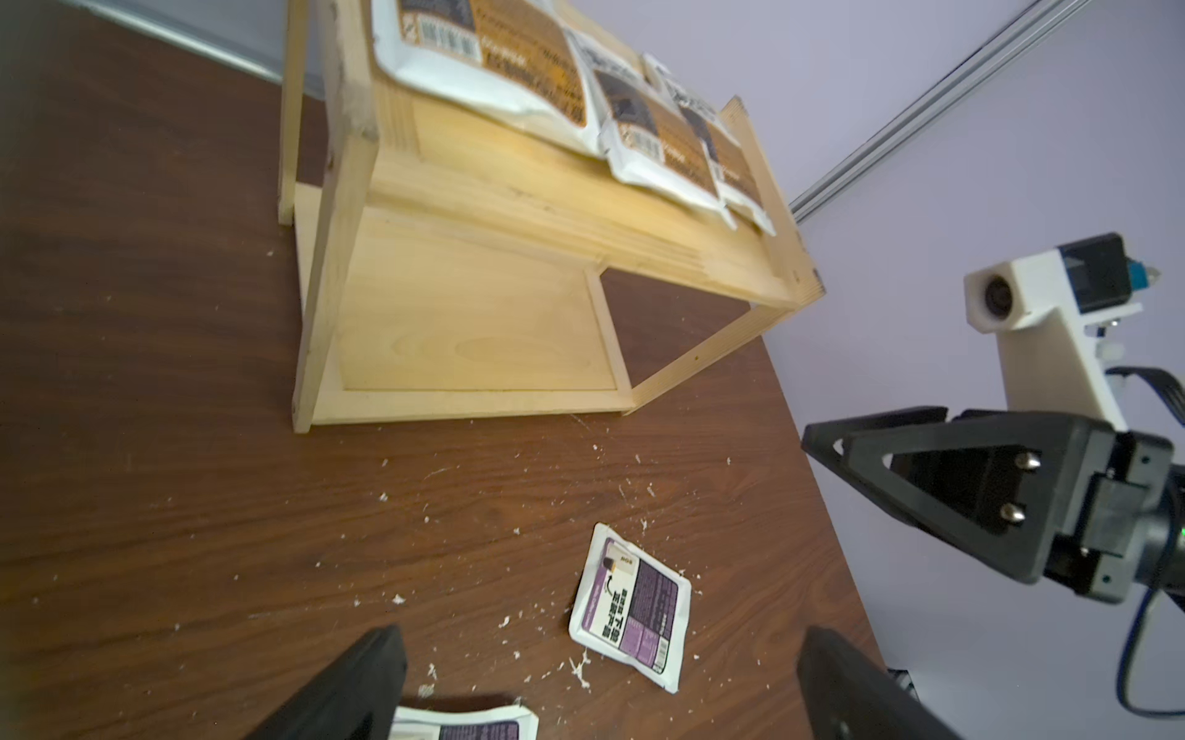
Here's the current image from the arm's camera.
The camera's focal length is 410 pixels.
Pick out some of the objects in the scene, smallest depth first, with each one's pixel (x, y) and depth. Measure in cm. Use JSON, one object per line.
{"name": "wooden shelf rack", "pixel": [321, 240], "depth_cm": 14.5}
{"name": "purple and white pouch", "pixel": [630, 608], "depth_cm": 37.1}

